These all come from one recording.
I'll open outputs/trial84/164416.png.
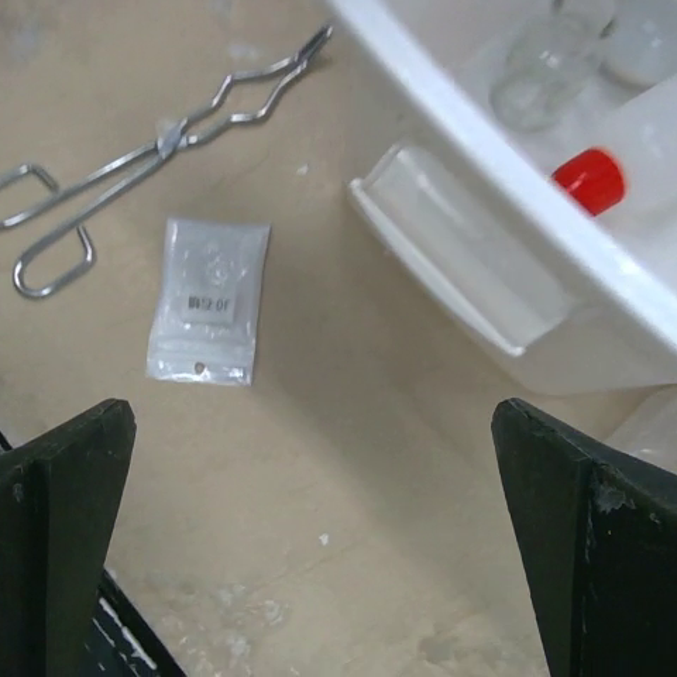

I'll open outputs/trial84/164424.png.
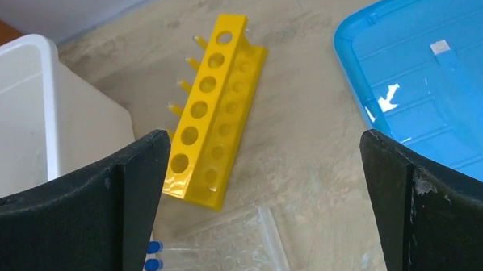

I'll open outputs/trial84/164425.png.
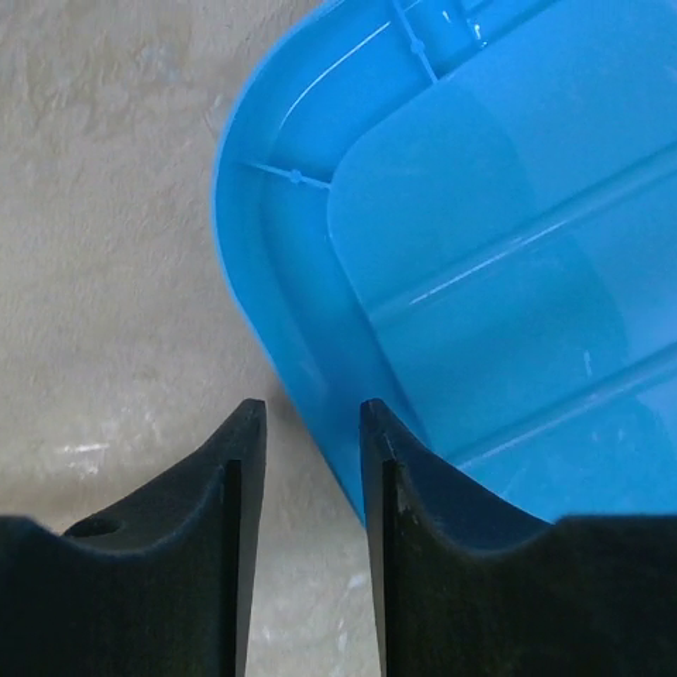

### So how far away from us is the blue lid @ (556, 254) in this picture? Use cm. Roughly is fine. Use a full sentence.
The blue lid @ (556, 254) lies at roughly 14 cm from the camera.

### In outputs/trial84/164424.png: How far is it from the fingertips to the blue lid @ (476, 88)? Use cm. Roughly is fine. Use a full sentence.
From the fingertips, the distance to the blue lid @ (476, 88) comes to 35 cm.

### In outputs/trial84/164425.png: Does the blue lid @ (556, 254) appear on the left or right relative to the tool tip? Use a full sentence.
The side of the gripper that the blue lid @ (556, 254) is on is the right.

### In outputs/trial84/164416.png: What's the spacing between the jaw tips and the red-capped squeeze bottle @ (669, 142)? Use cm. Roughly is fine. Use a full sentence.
The gap from the gripper tips to the red-capped squeeze bottle @ (669, 142) is around 28 cm.

